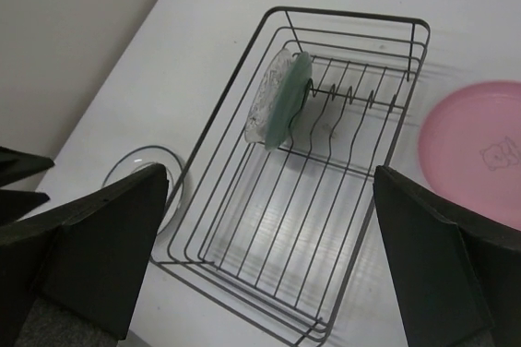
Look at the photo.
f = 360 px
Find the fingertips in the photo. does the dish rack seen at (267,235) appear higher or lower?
In the photo, the dish rack seen at (267,235) appears lower than the fingertips.
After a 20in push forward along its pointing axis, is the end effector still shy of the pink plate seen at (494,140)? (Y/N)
N.
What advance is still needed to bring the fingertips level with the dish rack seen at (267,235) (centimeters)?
13.3cm or so.
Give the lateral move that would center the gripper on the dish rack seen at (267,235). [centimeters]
Roughly 1.7cm to the left.
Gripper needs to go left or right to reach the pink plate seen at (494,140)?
From what I can see, right.
